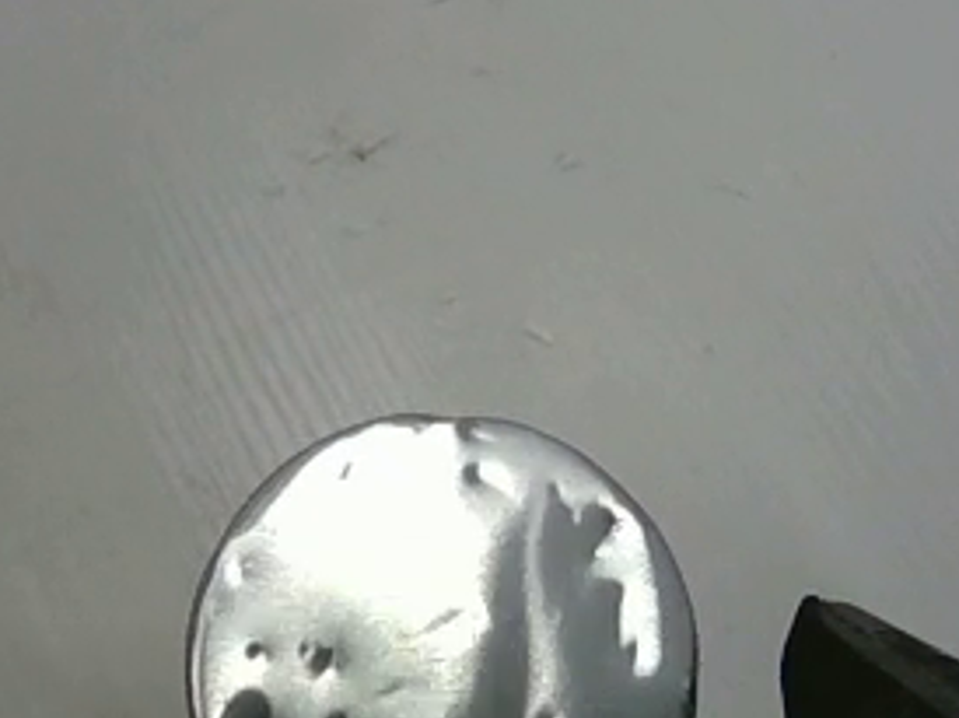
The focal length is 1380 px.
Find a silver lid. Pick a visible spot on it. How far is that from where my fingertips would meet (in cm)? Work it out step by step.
Where the fingertips would meet: pixel (362, 625), depth ≈ 14.9 cm
Silver lid: pixel (439, 646), depth ≈ 15.1 cm
Ahead = object depth − fingertip depth = 15.1 − 14.9 = 0.2 cm
Right of the fingertips ≈ 0.8 cm
Down from the fingertips ≈ 0.2 cm
Straight-line distance = √(ahead² + right² + down²) = √(0.2² + 0.8² + 0.2²) = 0.8 cm
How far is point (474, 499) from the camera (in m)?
0.15
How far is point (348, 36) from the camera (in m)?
0.33
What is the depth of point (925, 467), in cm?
30.3
